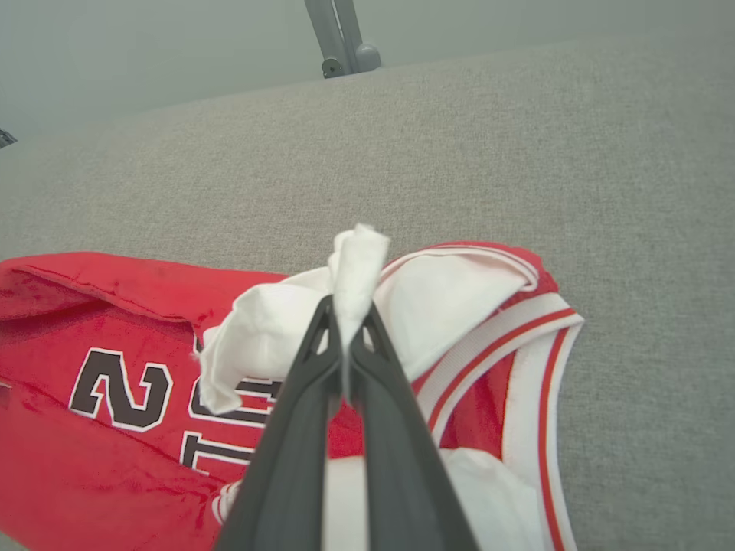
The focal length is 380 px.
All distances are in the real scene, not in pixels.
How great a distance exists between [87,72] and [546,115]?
891mm

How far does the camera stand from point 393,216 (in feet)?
0.82

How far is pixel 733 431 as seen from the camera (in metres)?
0.16

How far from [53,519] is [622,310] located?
330mm

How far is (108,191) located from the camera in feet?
1.12

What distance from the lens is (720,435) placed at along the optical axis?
0.16 meters

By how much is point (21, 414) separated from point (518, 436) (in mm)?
302

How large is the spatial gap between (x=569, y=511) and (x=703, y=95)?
0.27m

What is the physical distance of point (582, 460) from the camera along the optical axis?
166 mm

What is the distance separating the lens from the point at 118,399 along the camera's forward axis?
8.74 inches

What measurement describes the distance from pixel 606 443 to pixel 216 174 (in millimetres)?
316

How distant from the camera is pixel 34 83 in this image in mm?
758

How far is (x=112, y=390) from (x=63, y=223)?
20.8 centimetres

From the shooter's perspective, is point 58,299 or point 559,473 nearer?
point 559,473

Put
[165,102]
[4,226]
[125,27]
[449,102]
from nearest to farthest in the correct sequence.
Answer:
[449,102] < [4,226] < [125,27] < [165,102]

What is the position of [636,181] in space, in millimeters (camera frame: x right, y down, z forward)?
(154, -54, 229)

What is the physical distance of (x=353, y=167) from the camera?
28.1 centimetres

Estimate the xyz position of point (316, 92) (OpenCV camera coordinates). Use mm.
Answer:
(-50, -180, 365)

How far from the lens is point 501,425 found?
17.0cm

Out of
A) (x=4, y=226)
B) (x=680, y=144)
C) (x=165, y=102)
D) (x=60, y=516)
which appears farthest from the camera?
(x=165, y=102)

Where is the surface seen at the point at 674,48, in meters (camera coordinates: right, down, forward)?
(0.231, -0.171, 0.293)

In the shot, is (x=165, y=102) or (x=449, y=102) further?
(x=165, y=102)
